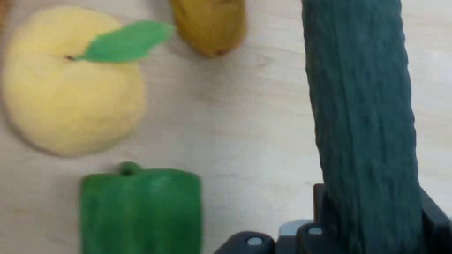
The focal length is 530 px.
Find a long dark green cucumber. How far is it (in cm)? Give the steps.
Pixel: (354, 35)
Edge pixels: (315, 122), (411, 111)
Apparent size = sqrt((411 - 315)^2 + (122 - 111)^2) = 97 px
True size ≈ 2.9 cm
Distance = focal length * true size / apparent size = 530 * 2.9 / 97 = 15.8 cm
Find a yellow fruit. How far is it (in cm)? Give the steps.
Pixel: (69, 106)
Edge pixels: (46, 10), (93, 150)
Apparent size = sqrt((93 - 46)^2 + (150 - 10)^2) = 148 px
True size ≈ 7.9 cm
Distance = focal length * true size / apparent size = 530 * 7.9 / 148 = 28.3 cm
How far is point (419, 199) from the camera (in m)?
0.16
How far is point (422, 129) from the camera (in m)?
0.37
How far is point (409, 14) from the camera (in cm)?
39.2
